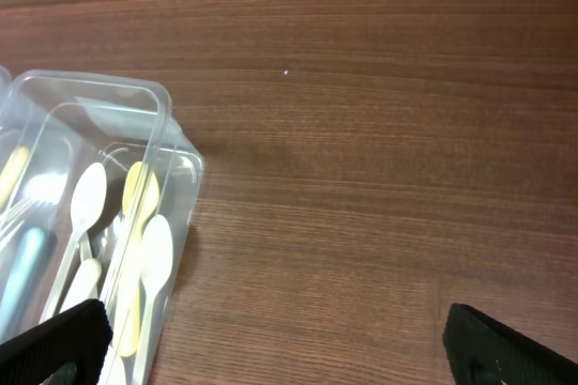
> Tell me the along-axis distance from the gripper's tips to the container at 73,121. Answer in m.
That'd be 0.224 m.
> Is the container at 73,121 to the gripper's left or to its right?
Left for the container at 73,121.
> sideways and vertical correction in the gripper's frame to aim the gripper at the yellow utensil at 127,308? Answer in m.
Go 0.119 m left and 0.128 m down.
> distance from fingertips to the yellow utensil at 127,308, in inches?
My estimate: 8.8 in.
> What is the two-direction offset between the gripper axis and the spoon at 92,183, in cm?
Go 16.3 cm left and 4.9 cm down.
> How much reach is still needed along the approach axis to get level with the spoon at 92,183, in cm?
The spoon at 92,183 is 20.7 cm ahead.
